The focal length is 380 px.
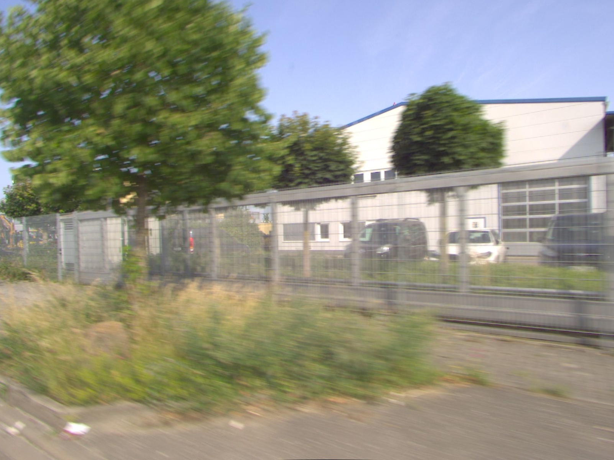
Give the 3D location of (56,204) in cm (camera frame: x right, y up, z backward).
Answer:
(-278, 28, -436)

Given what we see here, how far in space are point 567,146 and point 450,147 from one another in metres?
15.7

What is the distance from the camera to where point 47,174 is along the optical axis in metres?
3.62

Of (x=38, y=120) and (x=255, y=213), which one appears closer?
(x=38, y=120)

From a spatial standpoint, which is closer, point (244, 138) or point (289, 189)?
point (244, 138)

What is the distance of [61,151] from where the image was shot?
3837mm

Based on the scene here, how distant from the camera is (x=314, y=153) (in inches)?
319

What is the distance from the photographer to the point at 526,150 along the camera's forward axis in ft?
62.6

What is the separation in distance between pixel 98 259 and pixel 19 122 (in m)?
7.72

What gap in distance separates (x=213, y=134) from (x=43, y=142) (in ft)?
5.26

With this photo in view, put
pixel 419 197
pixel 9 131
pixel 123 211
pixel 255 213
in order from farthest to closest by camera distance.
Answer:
pixel 255 213, pixel 419 197, pixel 123 211, pixel 9 131

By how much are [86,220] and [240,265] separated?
537 centimetres

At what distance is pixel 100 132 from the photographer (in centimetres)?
368

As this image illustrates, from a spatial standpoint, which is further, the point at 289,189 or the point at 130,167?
the point at 289,189

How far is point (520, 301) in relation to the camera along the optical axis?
484cm

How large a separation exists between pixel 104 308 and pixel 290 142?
3166mm

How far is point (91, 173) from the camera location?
3879 millimetres

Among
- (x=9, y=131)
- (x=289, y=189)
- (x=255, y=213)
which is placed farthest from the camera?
(x=289, y=189)

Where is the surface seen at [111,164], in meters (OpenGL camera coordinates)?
(-2.09, 0.68, -4.18)

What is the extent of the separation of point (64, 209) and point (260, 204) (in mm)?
3477

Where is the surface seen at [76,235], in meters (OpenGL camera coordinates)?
(-6.75, -0.17, -11.43)

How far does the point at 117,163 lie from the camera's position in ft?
16.4

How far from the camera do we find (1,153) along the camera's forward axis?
359 cm
